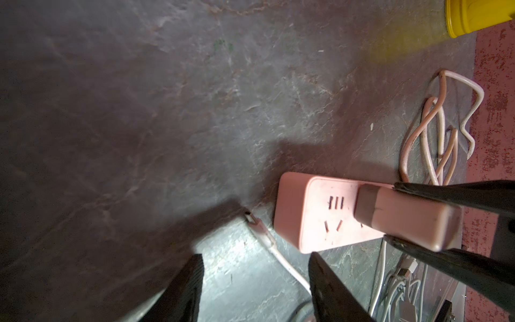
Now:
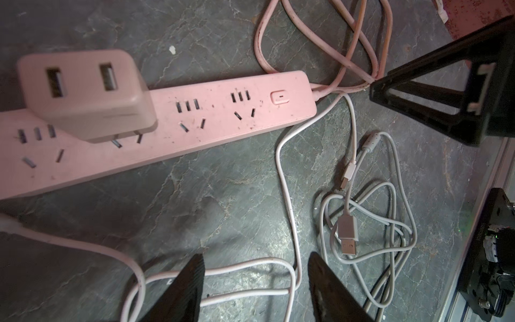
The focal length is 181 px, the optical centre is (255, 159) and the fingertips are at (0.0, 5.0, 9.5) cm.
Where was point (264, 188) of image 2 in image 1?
[371, 259]
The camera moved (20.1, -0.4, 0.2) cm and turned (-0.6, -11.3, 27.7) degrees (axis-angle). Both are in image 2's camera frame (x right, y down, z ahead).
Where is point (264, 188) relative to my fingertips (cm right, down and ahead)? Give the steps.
Same point in image 1: (371, 259)
Lens distortion: small
With the camera's turn undone = (371, 259) rotated by (0.6, 11.3, -27.7) degrees = (470, 189)
Shift in x = 470 − 264 = 206 px
Pixels from centre = 470 − 255 = 215 px
Depth = (focal length × move right − pixels from centre × move ahead) / shift = (181 × 20.1 − 215 × 0.2) / 206 = (3638.1 − 43) / 206 = 3595.1 / 206 = 17.5 cm
Right of the camera ≈ 0.8 cm
Down from the camera ≈ 2.6 cm
Offset = (right, down, depth) − fingertips = (0.8, 2.6, 17.5) − (0.0, 5.0, 9.5) = (0.8, -2.4, 8.0) cm
Is that point where the fingertips would close? no
